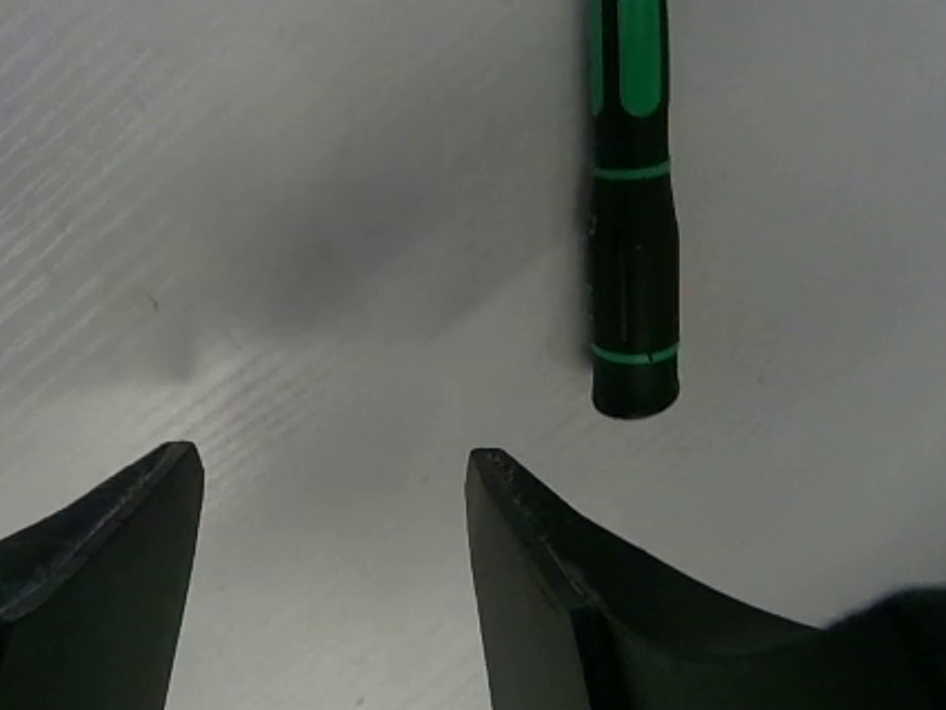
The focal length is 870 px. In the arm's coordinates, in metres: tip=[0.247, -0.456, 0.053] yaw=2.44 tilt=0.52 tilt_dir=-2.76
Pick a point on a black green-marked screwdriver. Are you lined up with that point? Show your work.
Black green-marked screwdriver: at (631, 200)
Going straight down, the gripper lands at: (307, 408)
Offset right in the picture ~ 0.056 m
Offset up in the picture ~ 0.041 m
Picture right, in the arm's axes = (cos(yaw), sin(yaw)) = (cos(2.44), sin(2.44)) = (-0.764, 0.645)
Picture up, in the arm's axes = (-sin(yaw), cos(yaw)) = (-0.645, -0.764)
Move = offset right * picture right + offset up * picture up = 0.056 * (-0.764, 0.645) + 0.041 * (-0.645, -0.764) = (-0.069, 0.005) m
Goal = tip + move = (0.247, -0.456) + (-0.069, 0.005) = (0.178, -0.451) m
Distance to move = sqrt((-0.069)**2 + 0.005**2) = 0.069 m
Lined up (within 0.02 m)? 0.069 >= 0.02, so no
